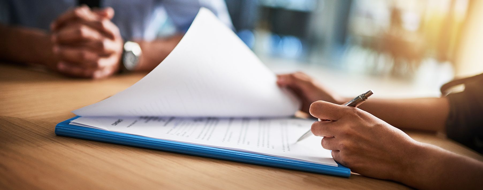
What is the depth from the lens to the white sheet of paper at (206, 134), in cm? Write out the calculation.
Edges: (70, 122), (336, 164)
Actual size across the view ≈ 39.8 cm
Size in pixels = √((336 - 70)² + (164 - 122)²) = 269 px
Focal length ≈ 290 px
Distance = focal length · actual size / size in pixels = 290 · 39.8 / 269 = 42.9 cm
